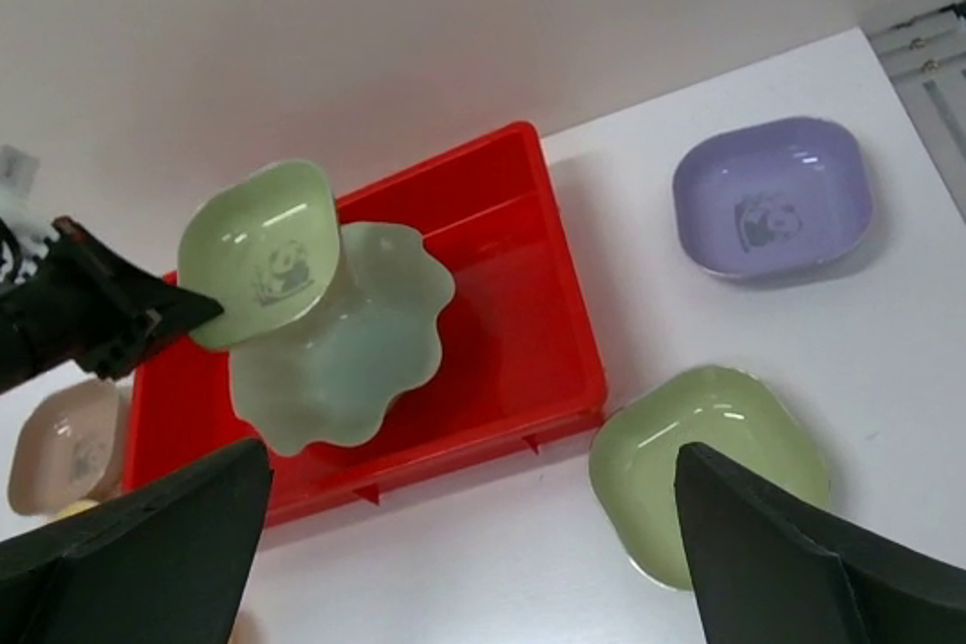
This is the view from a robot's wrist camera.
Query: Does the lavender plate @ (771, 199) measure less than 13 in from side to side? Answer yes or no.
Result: yes
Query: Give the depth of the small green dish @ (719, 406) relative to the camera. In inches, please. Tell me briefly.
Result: The camera is separated from the small green dish @ (719, 406) by 20.4 in.
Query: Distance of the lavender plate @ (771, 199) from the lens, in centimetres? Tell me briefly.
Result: Along the camera's viewing axis, the lavender plate @ (771, 199) is 58.6 cm out.
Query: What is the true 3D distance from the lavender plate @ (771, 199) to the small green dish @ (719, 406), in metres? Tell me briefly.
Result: As the crow flies, the lavender plate @ (771, 199) to the small green dish @ (719, 406) is 0.193 m.
